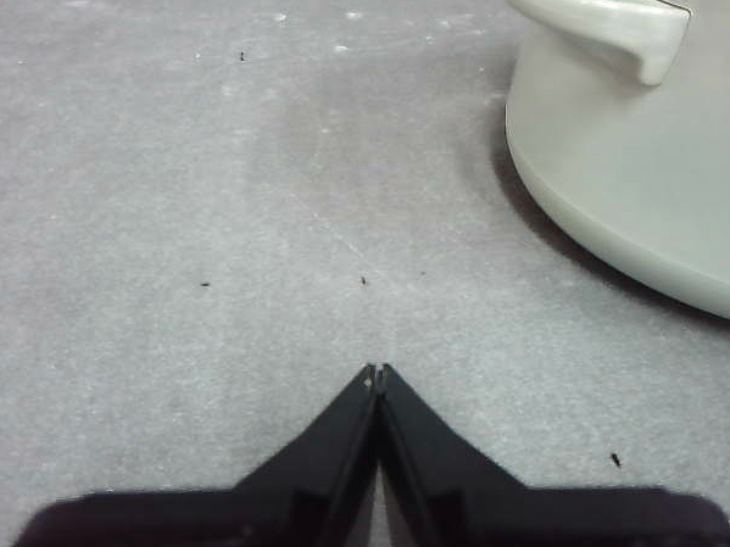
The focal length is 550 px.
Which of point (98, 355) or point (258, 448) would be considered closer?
point (258, 448)

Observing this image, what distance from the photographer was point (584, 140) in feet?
0.732

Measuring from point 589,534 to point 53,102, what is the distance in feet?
1.368

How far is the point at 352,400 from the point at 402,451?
21 mm

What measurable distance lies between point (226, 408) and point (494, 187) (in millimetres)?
187

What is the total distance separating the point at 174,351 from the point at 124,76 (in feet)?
0.859

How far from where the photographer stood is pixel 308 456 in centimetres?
8.8

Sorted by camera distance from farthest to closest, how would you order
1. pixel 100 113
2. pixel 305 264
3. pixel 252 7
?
pixel 252 7, pixel 100 113, pixel 305 264

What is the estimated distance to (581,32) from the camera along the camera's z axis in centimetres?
17.8

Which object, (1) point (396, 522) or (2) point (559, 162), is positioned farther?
(2) point (559, 162)

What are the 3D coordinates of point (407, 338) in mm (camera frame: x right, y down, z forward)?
(18, 27, 231)

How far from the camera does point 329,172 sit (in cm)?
31.6

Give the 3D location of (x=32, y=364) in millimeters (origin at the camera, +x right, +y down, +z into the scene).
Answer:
(-131, 36, 222)

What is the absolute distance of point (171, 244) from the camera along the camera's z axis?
27.2 centimetres

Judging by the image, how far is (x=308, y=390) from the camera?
0.699 ft

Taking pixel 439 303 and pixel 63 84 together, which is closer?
pixel 439 303

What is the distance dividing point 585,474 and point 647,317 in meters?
0.085

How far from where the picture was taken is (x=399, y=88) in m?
0.389

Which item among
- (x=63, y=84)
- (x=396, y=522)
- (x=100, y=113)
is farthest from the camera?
(x=63, y=84)

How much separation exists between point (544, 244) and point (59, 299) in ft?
0.740

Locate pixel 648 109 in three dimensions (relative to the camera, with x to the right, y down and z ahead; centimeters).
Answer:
(10.0, -5.8, 19.3)

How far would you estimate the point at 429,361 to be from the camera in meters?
0.223

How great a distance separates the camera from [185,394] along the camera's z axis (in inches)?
8.36
